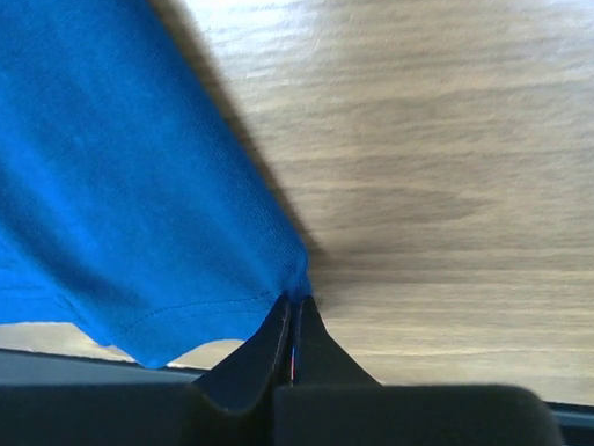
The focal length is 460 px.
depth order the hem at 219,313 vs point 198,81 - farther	The hem at 219,313
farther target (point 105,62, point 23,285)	Point 23,285
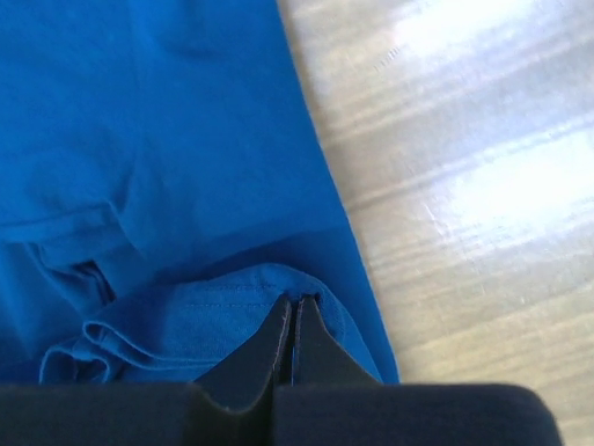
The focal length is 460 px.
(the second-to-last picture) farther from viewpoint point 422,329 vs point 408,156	Point 422,329
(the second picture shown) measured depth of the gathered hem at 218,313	16.4 centimetres
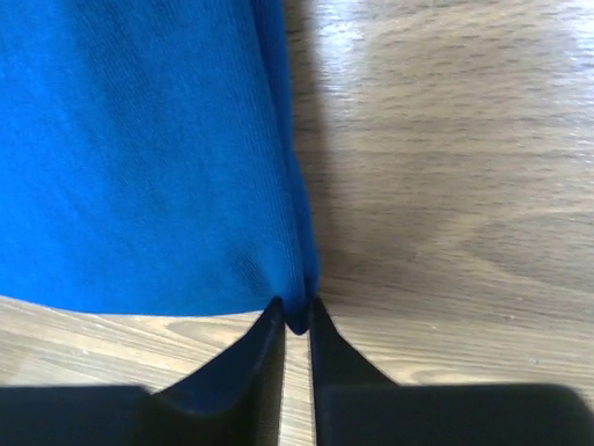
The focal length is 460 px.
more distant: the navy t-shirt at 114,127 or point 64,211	Point 64,211
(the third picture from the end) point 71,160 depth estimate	12.5 centimetres
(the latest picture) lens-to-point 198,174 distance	11.0 centimetres
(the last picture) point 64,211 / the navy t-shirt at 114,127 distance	4.0 centimetres
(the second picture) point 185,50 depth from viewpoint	15.9 centimetres
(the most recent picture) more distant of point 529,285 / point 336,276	Point 336,276
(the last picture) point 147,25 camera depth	8.9 centimetres
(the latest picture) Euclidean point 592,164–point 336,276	7.2 centimetres
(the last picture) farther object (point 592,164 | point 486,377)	Point 486,377
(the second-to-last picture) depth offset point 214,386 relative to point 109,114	-9.3 centimetres
